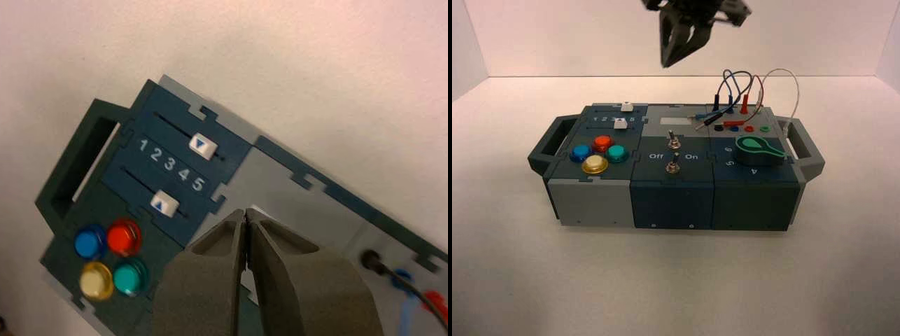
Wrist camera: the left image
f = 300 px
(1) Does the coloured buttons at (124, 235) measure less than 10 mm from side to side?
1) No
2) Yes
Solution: 1
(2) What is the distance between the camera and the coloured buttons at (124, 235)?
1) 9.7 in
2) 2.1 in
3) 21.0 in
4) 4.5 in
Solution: 1
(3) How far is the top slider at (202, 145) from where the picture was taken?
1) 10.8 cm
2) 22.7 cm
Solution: 2
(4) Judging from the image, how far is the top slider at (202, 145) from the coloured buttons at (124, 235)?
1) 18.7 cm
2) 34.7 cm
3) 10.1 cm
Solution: 3
